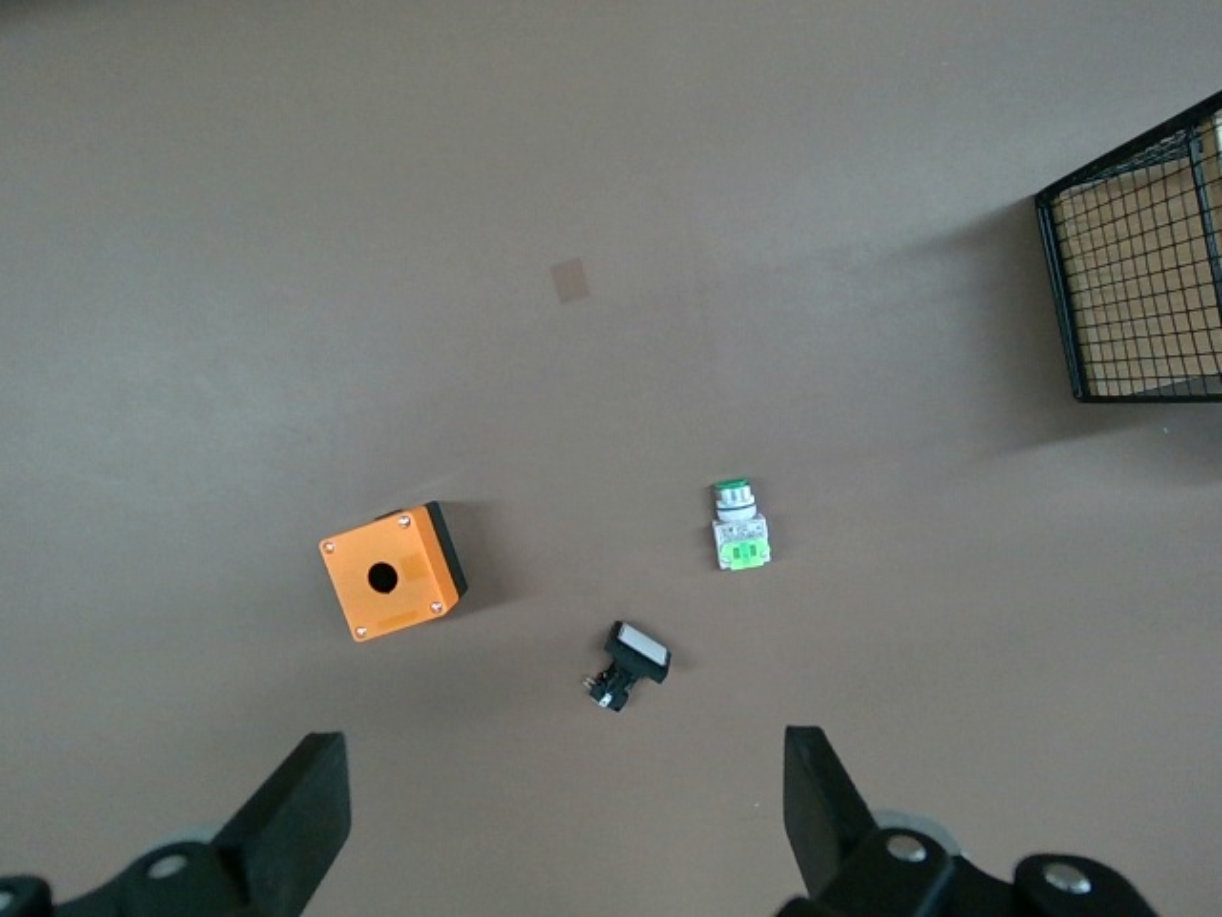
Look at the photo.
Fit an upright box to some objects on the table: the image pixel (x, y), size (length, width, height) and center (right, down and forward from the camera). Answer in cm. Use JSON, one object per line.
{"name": "orange control box", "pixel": [400, 570], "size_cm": [7.9, 7.7, 6.7], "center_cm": [-15.2, 7.8, 54.6]}

